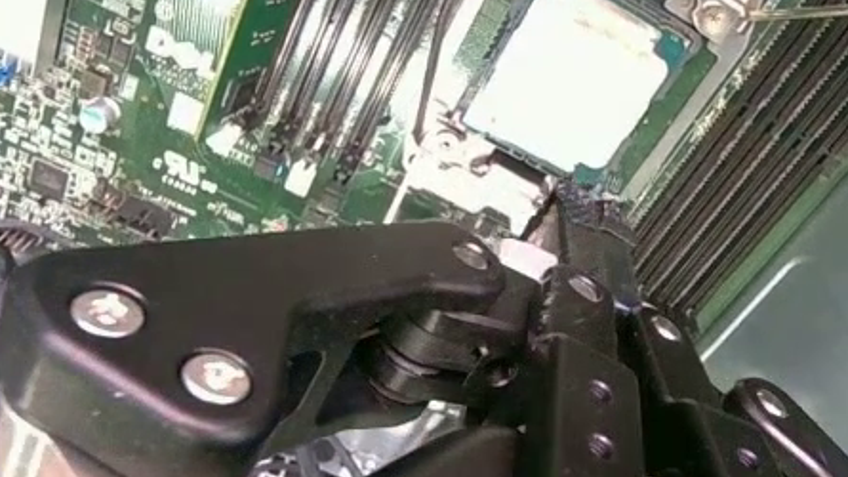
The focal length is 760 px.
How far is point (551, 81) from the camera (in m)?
0.212
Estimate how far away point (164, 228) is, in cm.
25.3
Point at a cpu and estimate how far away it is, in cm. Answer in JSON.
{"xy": [576, 77], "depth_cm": 21.2}
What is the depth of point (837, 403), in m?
0.202
